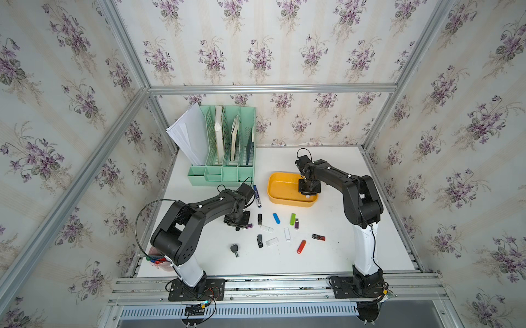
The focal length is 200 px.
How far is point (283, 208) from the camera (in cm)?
96.8
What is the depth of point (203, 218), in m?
0.48
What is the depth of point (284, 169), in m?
1.13
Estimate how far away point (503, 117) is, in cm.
57.6
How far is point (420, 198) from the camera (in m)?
0.87
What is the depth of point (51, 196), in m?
0.55
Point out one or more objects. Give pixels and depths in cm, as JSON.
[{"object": "red black swivel usb drive", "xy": [314, 236], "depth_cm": 87.6}, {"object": "dark pen in organizer", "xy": [247, 160], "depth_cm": 112.2}, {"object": "white slim usb drive", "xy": [288, 237], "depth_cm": 87.3}, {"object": "green mesh file organizer", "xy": [230, 134], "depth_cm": 100.0}, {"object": "white translucent usb drive", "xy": [272, 240], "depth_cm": 86.7}, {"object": "white green-ring usb drive", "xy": [266, 228], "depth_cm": 90.2}]
